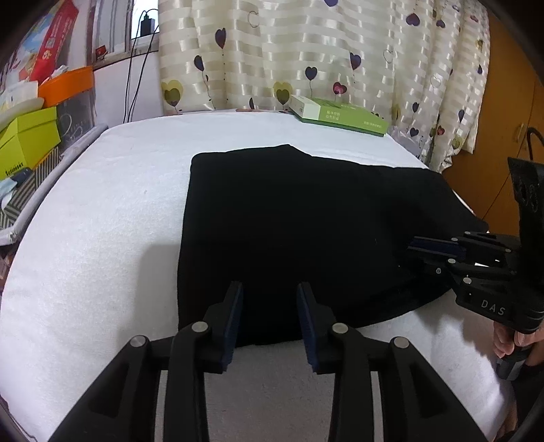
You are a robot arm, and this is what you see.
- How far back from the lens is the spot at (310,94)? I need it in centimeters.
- Approx. 51.8 centimeters.
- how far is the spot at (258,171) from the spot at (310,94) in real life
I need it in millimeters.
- Approx. 494 millimeters.
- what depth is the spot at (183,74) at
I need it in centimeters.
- Approx. 35.3 centimeters.
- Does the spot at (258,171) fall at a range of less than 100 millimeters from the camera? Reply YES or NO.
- NO.
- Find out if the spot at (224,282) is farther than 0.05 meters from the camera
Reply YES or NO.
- YES.
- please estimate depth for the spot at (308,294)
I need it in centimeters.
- Approx. 10.4 centimeters.
